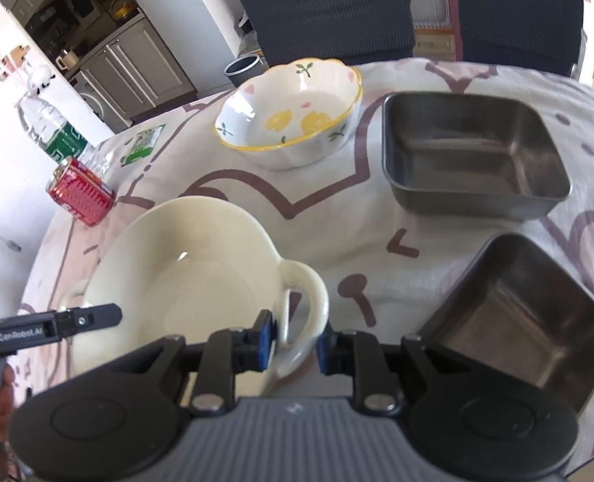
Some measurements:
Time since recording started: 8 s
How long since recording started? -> 8 s
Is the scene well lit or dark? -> Well lit
The spot at (279, 290): more than 59 millimeters from the lens or not? -> yep
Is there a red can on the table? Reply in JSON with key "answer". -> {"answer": "yes"}
What's the distance from my viewpoint to the spot at (50, 294)? -> 313 millimeters
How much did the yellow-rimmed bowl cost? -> Can't tell from the photo
